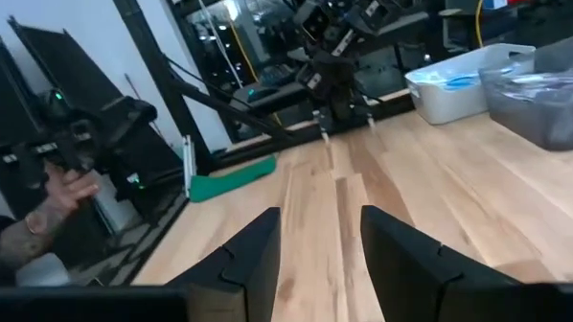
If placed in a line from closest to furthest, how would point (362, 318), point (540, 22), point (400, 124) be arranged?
point (362, 318) → point (400, 124) → point (540, 22)

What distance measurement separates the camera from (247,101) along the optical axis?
1163 millimetres

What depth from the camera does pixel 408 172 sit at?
0.46m

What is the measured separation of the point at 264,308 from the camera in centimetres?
7.7

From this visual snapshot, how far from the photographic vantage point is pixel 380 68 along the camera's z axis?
3650mm

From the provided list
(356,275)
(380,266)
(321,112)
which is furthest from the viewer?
(321,112)

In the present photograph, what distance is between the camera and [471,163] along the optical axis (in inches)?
16.47

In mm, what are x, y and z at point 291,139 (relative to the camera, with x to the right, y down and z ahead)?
(13, -51, 740)

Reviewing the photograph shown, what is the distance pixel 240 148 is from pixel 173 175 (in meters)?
0.18

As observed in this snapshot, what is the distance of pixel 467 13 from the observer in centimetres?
221.7

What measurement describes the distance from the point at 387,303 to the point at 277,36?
3.82m

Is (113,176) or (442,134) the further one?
(113,176)

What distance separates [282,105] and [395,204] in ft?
2.61

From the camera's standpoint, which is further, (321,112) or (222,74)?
(222,74)

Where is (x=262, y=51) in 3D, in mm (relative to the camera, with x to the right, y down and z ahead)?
(-282, -1284, 3653)

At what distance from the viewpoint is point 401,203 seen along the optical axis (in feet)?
1.30

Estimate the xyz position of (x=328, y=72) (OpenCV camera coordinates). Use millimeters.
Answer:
(70, -148, 519)

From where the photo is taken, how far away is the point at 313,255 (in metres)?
0.37

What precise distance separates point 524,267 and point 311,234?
0.23 meters

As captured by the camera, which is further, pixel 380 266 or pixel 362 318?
pixel 362 318

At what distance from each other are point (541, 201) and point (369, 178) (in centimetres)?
21.9

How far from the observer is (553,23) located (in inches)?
122.96

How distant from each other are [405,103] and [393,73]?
327.3 cm
